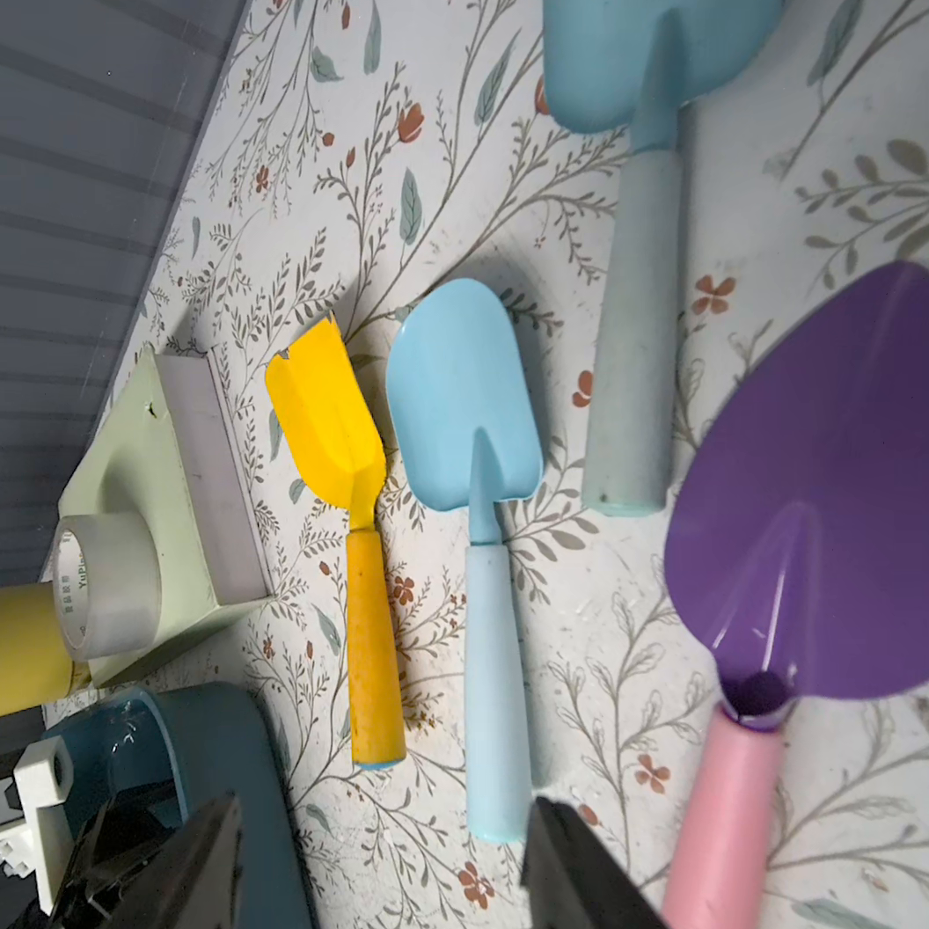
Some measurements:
### Considering the light blue shovel seen at x=458, y=399 and the purple shovel seen at x=840, y=513, which is farther from the gripper's fingertip position?
The light blue shovel.

### For the gripper to line itself up with the yellow shovel seen at x=330, y=432, does it need to move left or right?
Left.

### Is the yellow shovel seen at x=330, y=432 farther from or closer to the camera than the purple shovel seen at x=840, y=513? State which.
Farther.

